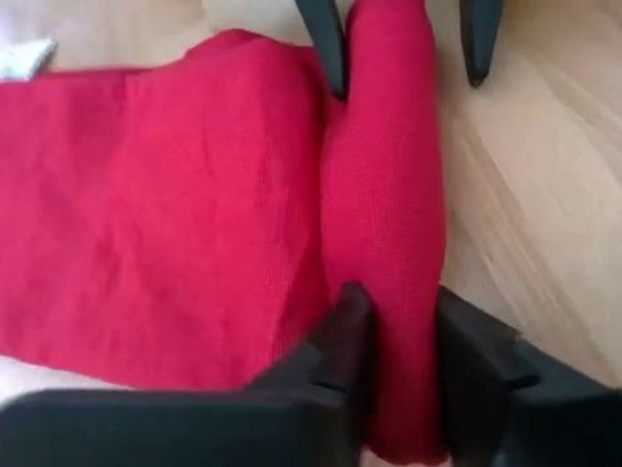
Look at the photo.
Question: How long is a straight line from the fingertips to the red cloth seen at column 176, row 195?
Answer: approx. 9.2 cm

